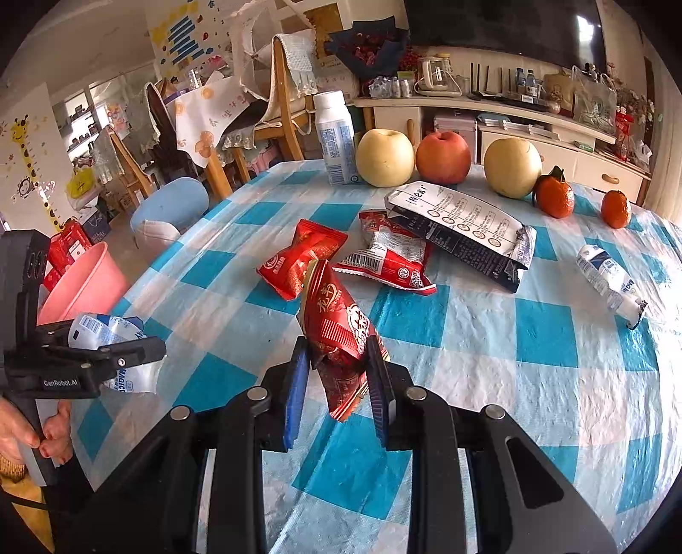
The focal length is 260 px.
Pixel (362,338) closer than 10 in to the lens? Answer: yes
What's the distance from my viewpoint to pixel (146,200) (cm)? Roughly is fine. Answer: 55 cm
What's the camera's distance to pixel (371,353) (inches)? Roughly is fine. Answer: 4 in
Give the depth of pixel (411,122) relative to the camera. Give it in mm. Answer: 1109 mm
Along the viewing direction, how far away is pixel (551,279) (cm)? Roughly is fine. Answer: 17 cm
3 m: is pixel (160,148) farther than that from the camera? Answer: no
